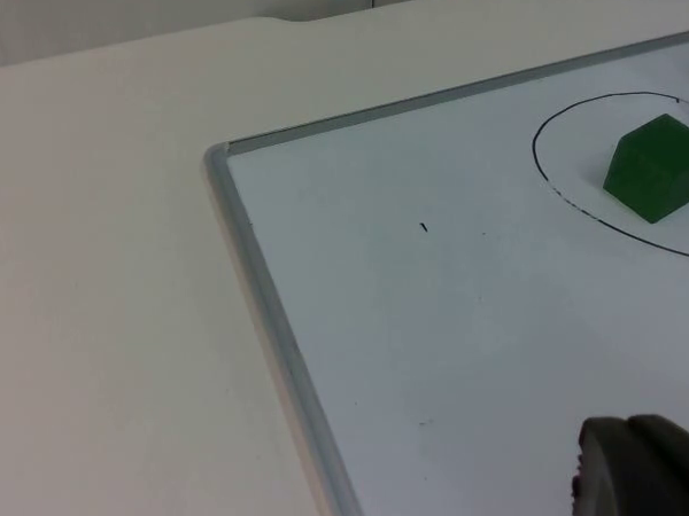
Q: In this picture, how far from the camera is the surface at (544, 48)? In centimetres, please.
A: About 69.2 cm
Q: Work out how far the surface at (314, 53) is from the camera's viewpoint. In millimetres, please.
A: About 694 mm
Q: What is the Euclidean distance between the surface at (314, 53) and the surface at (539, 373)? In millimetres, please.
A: About 402 mm
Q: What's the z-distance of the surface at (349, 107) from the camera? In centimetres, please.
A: About 63.5 cm
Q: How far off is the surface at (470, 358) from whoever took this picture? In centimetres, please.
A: About 44.9 cm
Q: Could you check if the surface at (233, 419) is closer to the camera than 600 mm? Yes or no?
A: Yes
